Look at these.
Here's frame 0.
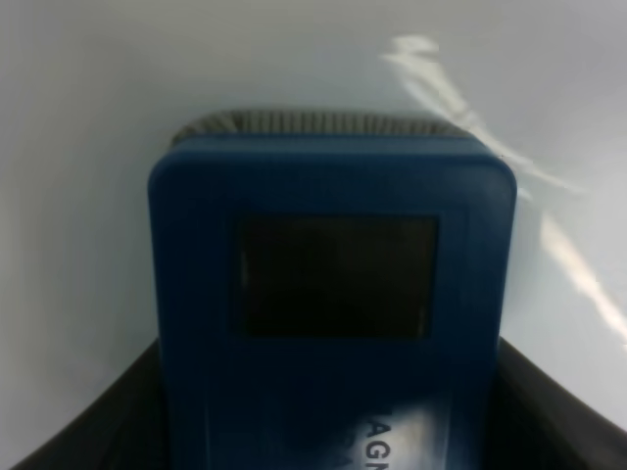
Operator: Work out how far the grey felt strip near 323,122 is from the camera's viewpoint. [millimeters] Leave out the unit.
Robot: 110
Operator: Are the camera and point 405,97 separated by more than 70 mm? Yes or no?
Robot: Yes.
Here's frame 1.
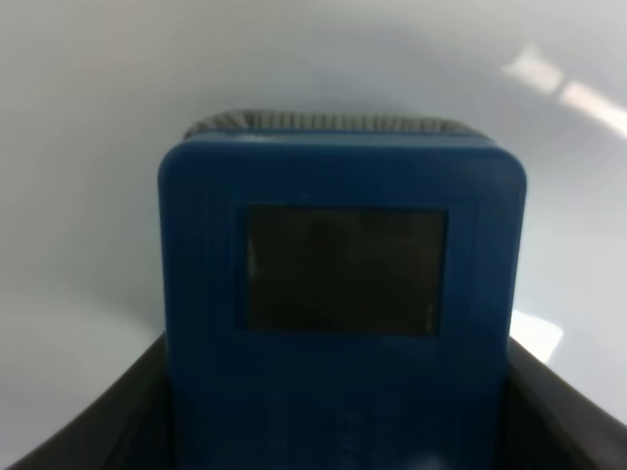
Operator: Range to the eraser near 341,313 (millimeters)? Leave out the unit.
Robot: 95
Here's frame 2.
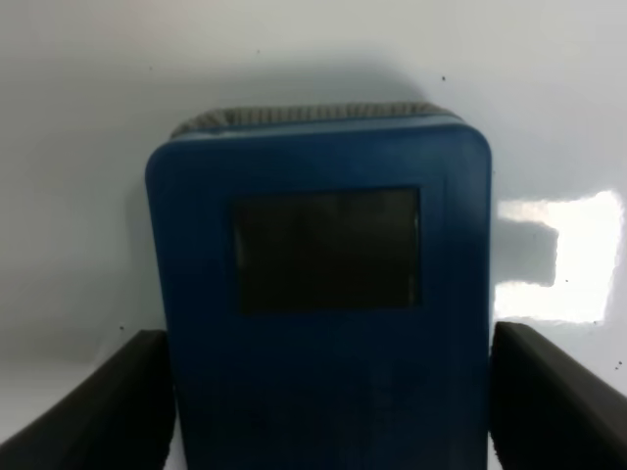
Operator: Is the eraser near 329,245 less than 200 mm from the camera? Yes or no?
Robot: Yes.
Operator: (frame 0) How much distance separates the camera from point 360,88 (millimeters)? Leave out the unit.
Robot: 109
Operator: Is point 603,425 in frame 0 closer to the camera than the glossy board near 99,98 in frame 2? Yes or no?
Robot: Yes.
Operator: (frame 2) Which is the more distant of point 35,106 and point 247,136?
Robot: point 35,106
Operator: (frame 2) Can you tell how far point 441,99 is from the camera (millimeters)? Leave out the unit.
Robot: 115
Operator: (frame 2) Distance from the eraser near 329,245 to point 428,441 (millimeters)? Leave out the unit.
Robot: 38
